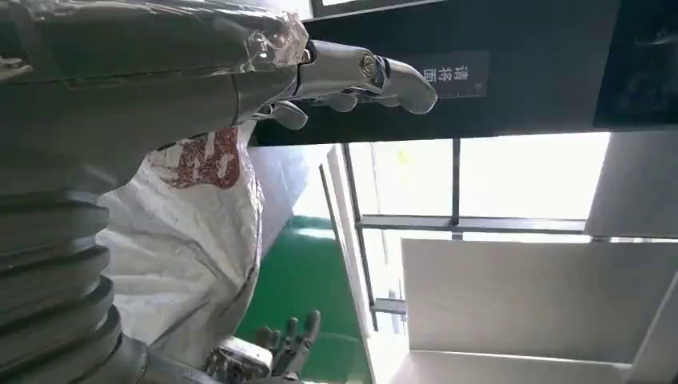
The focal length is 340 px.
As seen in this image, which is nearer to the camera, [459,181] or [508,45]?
[508,45]

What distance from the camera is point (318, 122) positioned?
433 millimetres

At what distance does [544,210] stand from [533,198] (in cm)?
13.1

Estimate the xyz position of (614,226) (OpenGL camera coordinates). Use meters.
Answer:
(1.814, -0.216, -2.277)

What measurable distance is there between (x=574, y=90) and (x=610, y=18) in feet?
0.215

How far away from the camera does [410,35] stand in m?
0.353

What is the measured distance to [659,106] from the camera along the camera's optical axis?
12.77 inches

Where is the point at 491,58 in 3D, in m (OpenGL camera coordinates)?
(0.147, 0.137, -0.343)

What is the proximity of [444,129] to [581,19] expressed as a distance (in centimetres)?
15.7

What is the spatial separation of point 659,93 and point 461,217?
103.33 inches

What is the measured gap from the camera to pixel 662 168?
6.544 feet

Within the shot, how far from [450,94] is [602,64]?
5.48 inches

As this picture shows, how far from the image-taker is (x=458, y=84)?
0.364 m

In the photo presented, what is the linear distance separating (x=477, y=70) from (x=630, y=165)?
2.321 metres

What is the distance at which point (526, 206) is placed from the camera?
2.624 m

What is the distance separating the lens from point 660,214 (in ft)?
7.005

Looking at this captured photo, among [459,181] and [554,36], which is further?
[459,181]

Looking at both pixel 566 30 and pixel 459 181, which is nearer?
pixel 566 30

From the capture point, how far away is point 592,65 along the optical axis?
32.2cm

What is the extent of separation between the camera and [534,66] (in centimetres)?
33.6

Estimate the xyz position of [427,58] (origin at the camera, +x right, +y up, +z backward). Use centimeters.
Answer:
(8.7, 14.3, -35.9)
